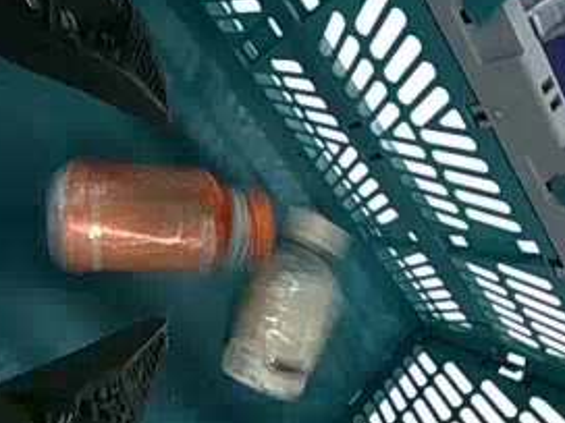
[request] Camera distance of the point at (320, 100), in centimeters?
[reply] 29.1
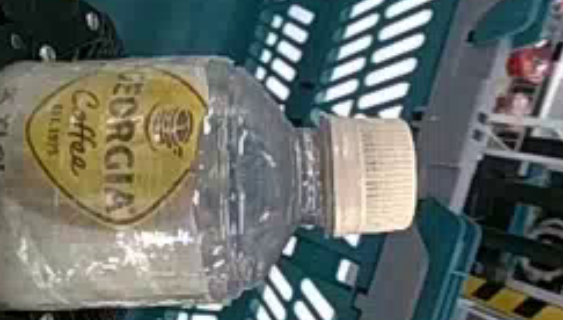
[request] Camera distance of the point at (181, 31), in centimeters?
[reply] 38.0
